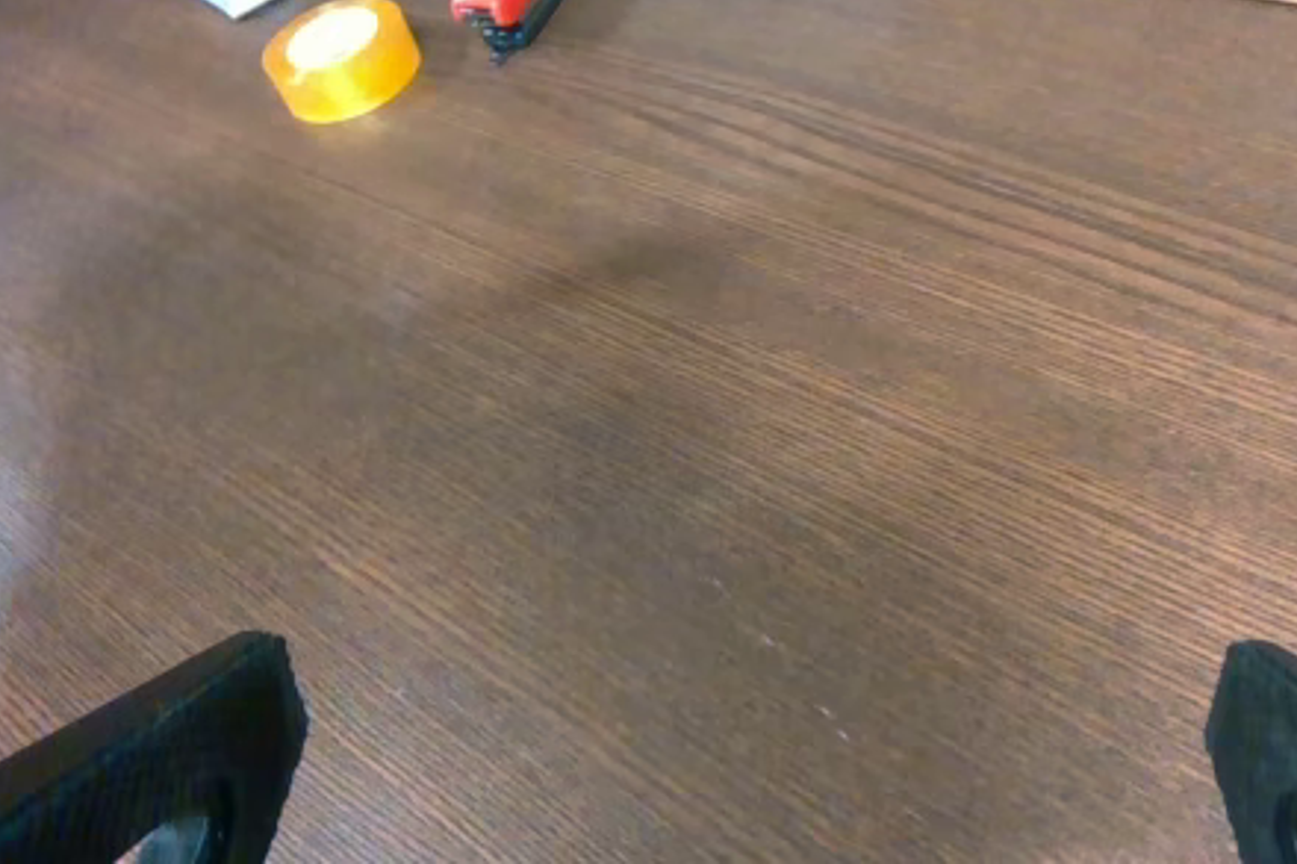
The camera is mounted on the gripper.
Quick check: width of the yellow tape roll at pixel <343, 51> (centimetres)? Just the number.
5.3
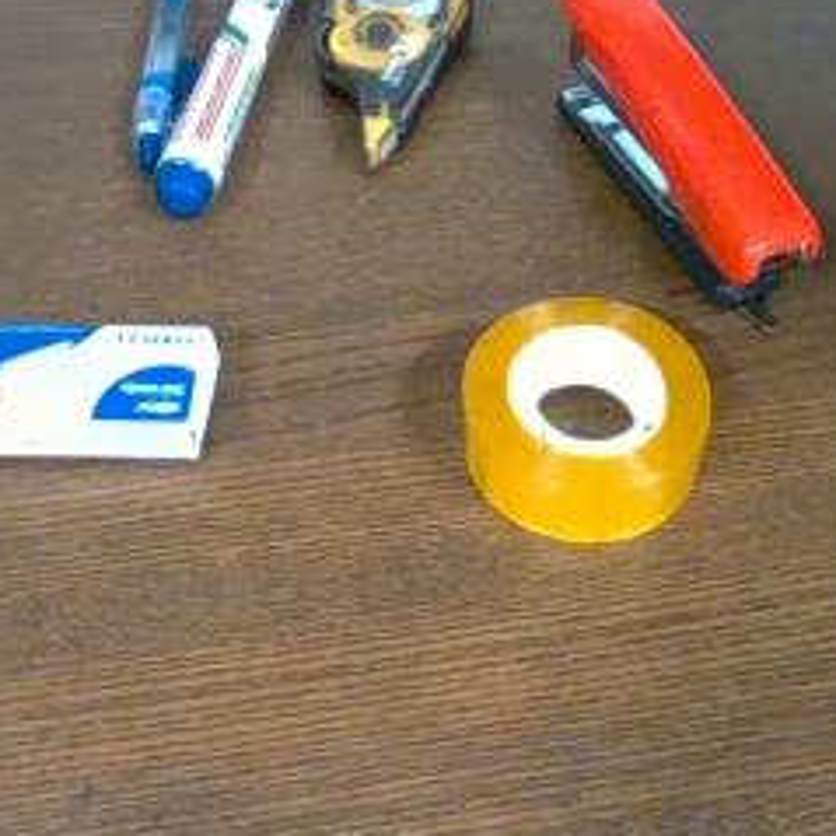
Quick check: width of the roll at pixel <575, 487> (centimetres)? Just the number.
5.1
